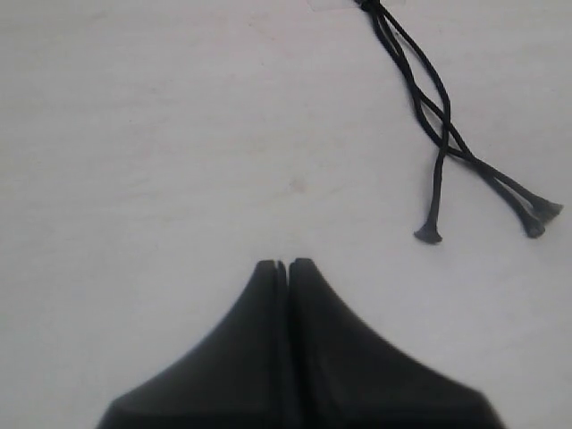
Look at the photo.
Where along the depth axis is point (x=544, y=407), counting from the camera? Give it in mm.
328 millimetres

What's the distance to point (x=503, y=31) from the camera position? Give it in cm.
59.5 centimetres

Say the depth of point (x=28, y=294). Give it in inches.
12.5 inches

